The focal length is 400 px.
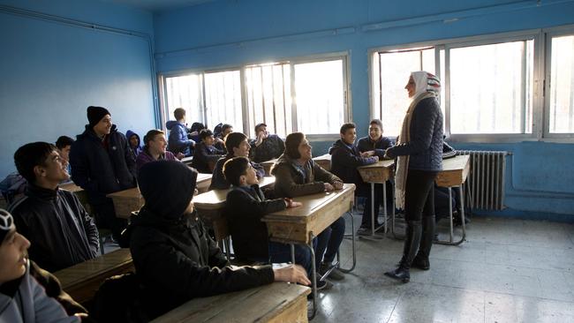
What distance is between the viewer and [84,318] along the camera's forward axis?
109 cm

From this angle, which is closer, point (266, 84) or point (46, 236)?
point (46, 236)

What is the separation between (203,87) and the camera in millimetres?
6988

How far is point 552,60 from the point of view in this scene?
445 centimetres

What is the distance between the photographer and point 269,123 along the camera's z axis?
646 cm

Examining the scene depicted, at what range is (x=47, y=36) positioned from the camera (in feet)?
18.3

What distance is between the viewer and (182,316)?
48.0 inches

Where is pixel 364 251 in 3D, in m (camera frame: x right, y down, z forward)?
(0.72, 0.84, 3.75)

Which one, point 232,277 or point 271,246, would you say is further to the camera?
point 271,246

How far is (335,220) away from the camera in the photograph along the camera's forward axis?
2.76 metres

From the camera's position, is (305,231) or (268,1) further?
(268,1)

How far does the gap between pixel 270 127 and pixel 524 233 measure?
12.4 ft

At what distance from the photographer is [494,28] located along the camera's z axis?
15.2 feet

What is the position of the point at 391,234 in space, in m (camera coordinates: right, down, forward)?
(1.10, 0.76, 4.23)

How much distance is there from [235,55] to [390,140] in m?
3.03

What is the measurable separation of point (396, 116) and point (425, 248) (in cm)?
265

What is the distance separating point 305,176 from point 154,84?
515 cm

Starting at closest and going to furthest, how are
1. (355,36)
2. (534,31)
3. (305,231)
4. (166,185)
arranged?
(166,185) → (305,231) → (534,31) → (355,36)

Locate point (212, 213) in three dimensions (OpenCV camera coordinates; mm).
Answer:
(-460, 319, 2490)

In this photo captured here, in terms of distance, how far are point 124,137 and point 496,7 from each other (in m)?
4.23

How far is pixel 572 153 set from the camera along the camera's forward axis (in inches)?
172

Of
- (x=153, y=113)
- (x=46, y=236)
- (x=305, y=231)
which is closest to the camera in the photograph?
(x=46, y=236)

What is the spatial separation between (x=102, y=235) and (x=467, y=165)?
3.58 meters
